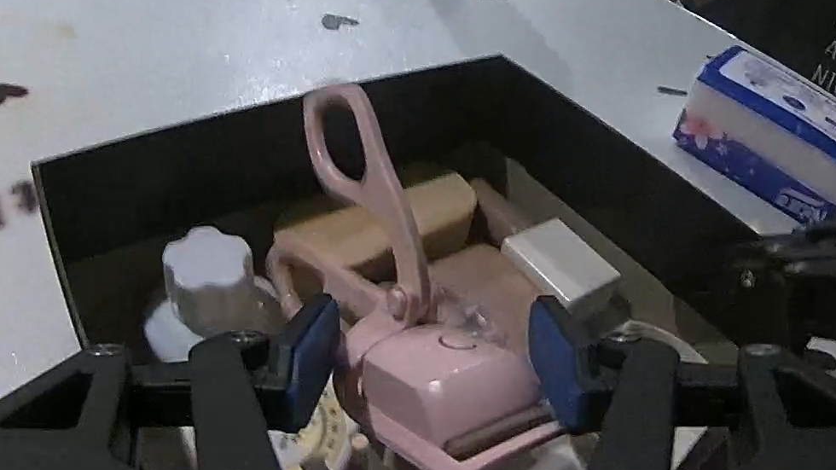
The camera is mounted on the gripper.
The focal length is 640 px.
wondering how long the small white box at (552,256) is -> 4.3 cm
